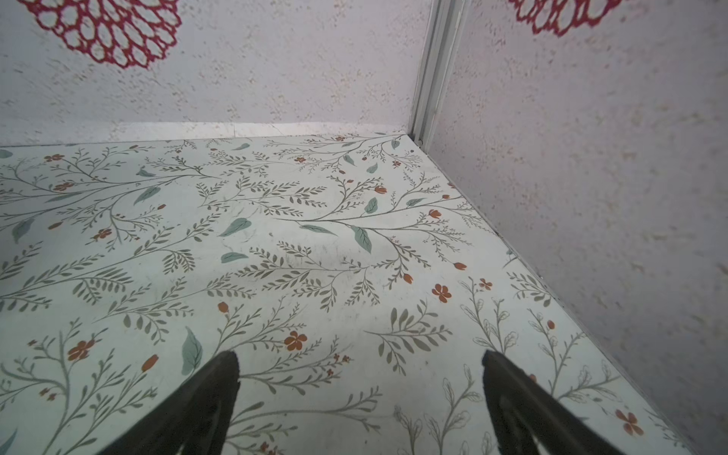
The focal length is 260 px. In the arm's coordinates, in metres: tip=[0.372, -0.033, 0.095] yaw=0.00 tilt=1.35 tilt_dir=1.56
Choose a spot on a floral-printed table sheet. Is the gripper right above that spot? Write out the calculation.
Floral-printed table sheet: pixel (309, 253)
Spot straight below the gripper: (350, 433)
Offset right in the image ≈ -0.042 m
Offset up in the image ≈ 0.129 m
Image right, in the arm's axes = (cos(yaw), sin(yaw)) = (cos(0.00), sin(0.00)) = (1.000, 0.000)
Image up, in the arm's axes = (-sin(yaw), cos(yaw)) = (0.000, 1.000)
Move = offset right × image right + offset up × image up = -0.042 × (1.000, 0.000) + 0.129 × (0.000, 1.000) = (-0.042, 0.129) m
New position = tip + move = (0.372, -0.033) + (-0.042, 0.129) = (0.330, 0.096) m
Length of the move = √((-0.042)² + 0.129²) = 0.136 m
Lined up (within 0.02 m)? 0.136 ≥ 0.02, so no
